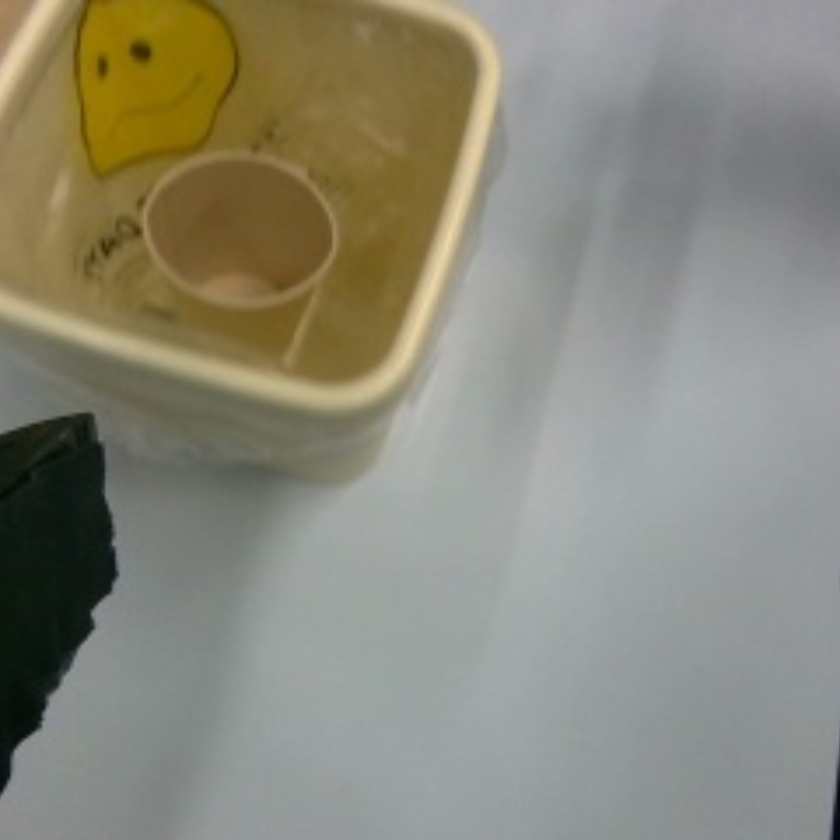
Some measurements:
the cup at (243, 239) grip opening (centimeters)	8.3
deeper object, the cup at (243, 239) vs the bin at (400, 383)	cup
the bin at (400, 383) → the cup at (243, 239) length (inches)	6.9
